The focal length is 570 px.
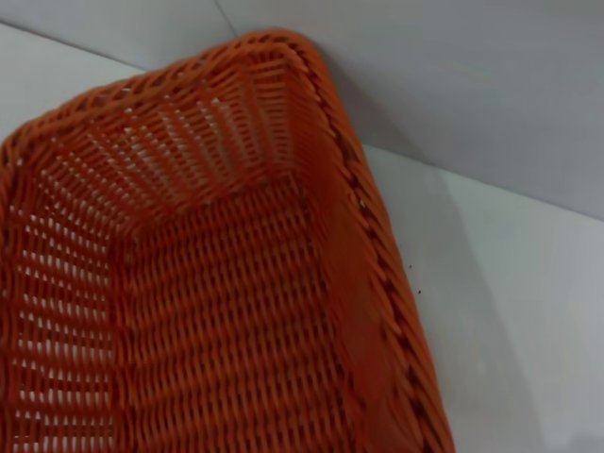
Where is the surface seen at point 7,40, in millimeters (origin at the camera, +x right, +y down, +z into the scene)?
(-281, -175, 537)

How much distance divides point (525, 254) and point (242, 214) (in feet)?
0.530

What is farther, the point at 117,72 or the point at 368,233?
the point at 117,72

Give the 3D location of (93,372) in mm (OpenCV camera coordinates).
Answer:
(-117, 79, 315)

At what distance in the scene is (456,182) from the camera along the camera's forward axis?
316 mm

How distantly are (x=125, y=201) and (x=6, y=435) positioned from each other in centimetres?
15.0

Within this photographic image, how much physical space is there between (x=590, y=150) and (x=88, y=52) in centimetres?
40.8

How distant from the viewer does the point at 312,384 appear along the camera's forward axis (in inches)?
11.37

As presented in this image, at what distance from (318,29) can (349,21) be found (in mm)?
22

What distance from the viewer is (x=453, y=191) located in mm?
314

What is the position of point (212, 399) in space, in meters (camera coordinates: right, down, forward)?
(-0.050, 0.089, 0.299)

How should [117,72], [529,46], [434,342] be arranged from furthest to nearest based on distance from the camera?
[117,72] → [434,342] → [529,46]

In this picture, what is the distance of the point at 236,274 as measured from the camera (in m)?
0.330

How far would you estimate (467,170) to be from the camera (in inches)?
12.11

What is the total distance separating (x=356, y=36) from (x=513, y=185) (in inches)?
4.40

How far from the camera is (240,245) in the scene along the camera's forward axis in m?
0.338

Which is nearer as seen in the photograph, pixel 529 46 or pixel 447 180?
pixel 529 46

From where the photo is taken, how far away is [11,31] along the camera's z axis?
0.541 metres

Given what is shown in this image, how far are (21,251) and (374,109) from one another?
0.201 metres

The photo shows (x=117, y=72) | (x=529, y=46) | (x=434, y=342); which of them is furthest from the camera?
(x=117, y=72)

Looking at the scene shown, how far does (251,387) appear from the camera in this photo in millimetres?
296

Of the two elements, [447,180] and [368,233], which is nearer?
[368,233]

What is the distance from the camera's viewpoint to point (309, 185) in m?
0.332
